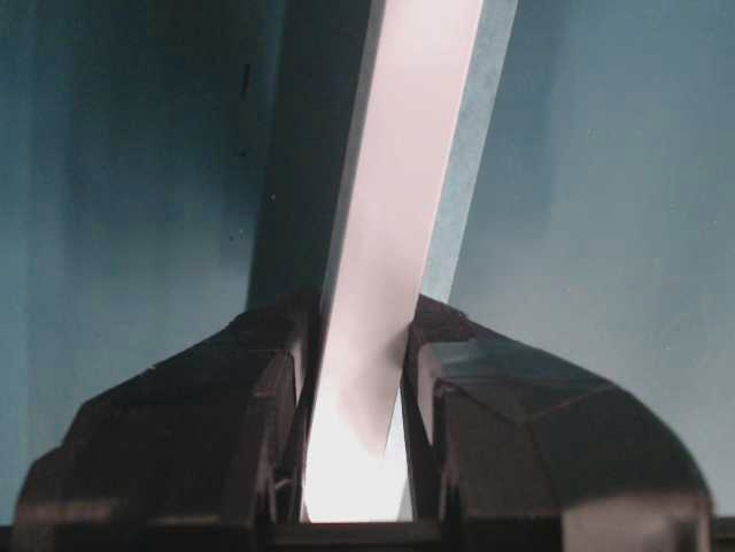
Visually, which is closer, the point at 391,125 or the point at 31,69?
the point at 391,125

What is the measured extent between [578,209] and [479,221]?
2.2 centimetres

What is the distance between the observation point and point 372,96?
115 millimetres

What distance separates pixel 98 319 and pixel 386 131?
8.6 centimetres

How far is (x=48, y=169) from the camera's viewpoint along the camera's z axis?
154 mm

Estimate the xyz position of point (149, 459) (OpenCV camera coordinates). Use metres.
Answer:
(-0.019, 0.017, 0.068)

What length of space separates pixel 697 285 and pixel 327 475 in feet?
0.317

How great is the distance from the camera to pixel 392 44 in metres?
0.113

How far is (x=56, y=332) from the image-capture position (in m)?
0.166

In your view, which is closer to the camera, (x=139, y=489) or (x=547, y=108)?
(x=139, y=489)

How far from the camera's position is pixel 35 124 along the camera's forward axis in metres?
0.150

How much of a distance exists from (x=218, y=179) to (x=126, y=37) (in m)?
0.033

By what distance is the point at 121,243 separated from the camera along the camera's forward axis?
0.524 ft

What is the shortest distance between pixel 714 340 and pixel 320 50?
11.4cm

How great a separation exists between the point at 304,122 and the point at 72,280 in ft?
0.205

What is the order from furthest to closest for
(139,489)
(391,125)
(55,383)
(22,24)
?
1. (55,383)
2. (22,24)
3. (391,125)
4. (139,489)

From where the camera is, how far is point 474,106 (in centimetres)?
15.3

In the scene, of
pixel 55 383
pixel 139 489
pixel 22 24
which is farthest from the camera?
pixel 55 383

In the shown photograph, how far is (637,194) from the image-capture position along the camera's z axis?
0.161 meters

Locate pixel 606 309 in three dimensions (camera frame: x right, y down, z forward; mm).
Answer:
(59, 9, 170)

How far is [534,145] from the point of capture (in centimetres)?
15.6

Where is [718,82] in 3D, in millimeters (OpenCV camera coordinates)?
(76, -40, 152)

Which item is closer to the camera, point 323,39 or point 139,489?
point 139,489
